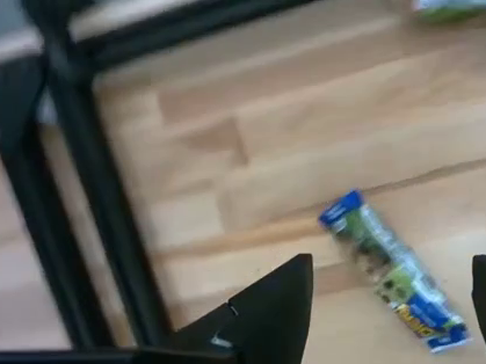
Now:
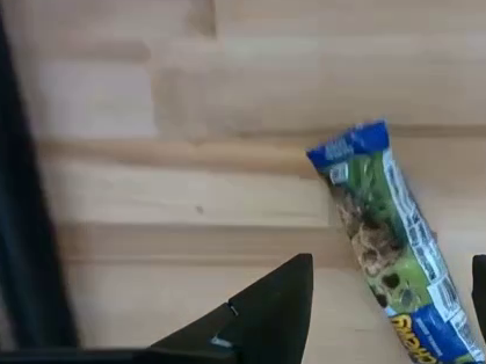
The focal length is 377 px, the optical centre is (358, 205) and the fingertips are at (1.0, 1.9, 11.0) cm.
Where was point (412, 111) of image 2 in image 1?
[375, 178]
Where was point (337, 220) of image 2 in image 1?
[346, 255]
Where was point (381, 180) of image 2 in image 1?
[363, 223]
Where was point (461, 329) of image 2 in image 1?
[442, 304]
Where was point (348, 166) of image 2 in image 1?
[345, 219]
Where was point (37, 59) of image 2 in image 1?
[147, 205]
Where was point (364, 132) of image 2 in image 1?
[348, 198]
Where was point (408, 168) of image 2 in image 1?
[382, 211]
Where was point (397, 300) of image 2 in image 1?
[396, 296]
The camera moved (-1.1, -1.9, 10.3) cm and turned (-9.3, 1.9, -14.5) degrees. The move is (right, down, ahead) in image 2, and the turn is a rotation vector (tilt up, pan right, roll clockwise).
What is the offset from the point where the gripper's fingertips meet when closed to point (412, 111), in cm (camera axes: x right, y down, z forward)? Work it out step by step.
In image 1: (375, 178)
Lens distortion: small
Corrected for the turn = (375, 178) rotated by (9.3, -1.9, 14.5) degrees = (377, 120)
Disparity in x = 377 - 412 = -35 px
Pixels from centre = 377 - 358 = 19 px
Depth = (focal length × move right - pixels from centre × move ahead) / disparity = (377 × (-1.1) - 19 × 10.3) / (-35) = (-414.7 - 195.7) / (-35) = -610.4 / (-35) = 17.4 cm
Right of the camera = (x - centre x) × depth / focal length = (412 - 358) × 17.4 / 377 = 2.5 cm
Down from the camera = (y - centre y) × depth / focal length = (111 - 205) × 17.4 / 377 = -4.3 cm
Offset = (right, down, depth) - fingertips = (2.5, -4.3, 17.4) - (1.0, 1.9, 11.0) = (1.5, -6.2, 6.4) cm
Would closing now pinch that exact spot? no
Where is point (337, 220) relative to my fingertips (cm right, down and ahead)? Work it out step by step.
In image 1: (346, 255)
Lens distortion: small, but the point shifts too little to triangulate reliably
Depth ≈ 18.5 cm
Right of the camera = (x - centre x) × depth / focal length = (337 - 358) × 18.5 / 377 = -1.0 cm
Down from the camera = (y - centre y) × depth / focal length = (220 - 205) × 18.5 / 377 = 0.7 cm
Offset = (right, down, depth) - fingertips = (-1.0, 0.7, 18.5) - (1.0, 1.9, 11.0) = (-2.0, -1.2, 7.5) cm
Would closing now pinch that exact spot? no
